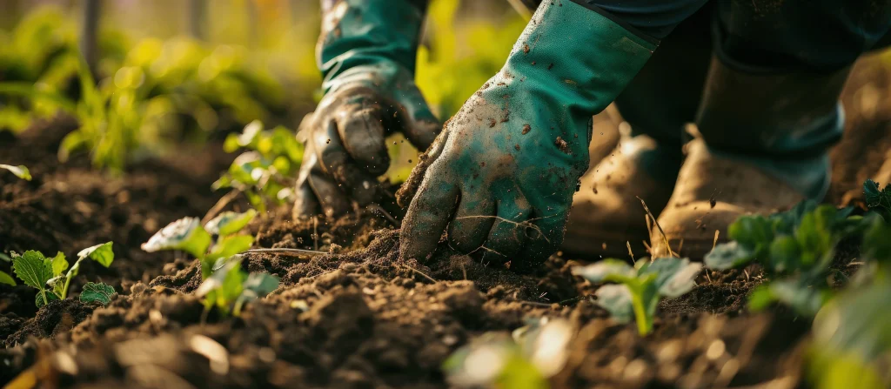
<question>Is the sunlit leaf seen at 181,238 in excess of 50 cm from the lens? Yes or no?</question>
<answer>Yes.</answer>
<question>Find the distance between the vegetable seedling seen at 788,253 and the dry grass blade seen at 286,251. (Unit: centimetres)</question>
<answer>~45.9 cm.</answer>
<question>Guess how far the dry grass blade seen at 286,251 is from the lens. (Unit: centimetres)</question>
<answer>~90.2 cm.</answer>
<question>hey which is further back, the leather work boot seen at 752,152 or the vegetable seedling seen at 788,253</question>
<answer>The leather work boot.</answer>
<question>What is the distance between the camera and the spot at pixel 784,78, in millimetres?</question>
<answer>~1072 mm.</answer>
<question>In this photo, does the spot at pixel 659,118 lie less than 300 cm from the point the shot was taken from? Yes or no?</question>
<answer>Yes.</answer>
